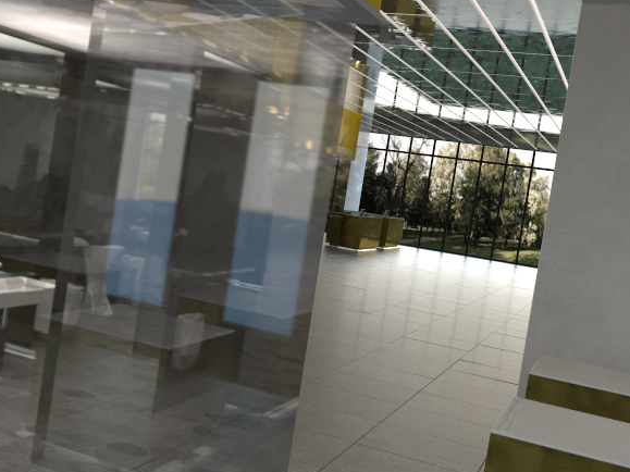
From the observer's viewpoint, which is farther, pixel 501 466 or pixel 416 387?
pixel 416 387

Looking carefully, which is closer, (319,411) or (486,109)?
(319,411)

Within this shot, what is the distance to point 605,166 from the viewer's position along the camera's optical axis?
41.4 feet

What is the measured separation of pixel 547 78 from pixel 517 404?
1703 centimetres

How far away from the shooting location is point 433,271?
3739 centimetres

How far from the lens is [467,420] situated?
41.2ft

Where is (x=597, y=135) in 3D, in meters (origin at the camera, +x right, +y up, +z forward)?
(3.36, 1.26, 12.62)

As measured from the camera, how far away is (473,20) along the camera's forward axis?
56.9 feet

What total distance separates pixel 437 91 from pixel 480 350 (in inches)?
491

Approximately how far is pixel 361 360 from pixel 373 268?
18.9 meters

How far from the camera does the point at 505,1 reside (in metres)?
15.5

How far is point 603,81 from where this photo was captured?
12596mm

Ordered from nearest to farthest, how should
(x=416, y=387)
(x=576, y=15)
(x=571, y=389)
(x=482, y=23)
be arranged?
1. (x=571, y=389)
2. (x=416, y=387)
3. (x=576, y=15)
4. (x=482, y=23)

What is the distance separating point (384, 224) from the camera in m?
47.5

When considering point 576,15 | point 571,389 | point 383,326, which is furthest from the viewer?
point 383,326

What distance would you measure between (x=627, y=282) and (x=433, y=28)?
7708 mm

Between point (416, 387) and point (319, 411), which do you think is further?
point (416, 387)

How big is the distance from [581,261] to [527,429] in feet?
19.0

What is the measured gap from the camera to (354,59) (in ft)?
79.4

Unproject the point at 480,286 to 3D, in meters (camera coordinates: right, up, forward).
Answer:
(5.32, -1.67, 33.83)

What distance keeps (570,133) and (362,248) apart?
31.3 m

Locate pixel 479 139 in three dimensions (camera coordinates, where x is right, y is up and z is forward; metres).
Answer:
(7.69, 4.75, 48.57)

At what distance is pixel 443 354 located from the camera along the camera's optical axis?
1761cm
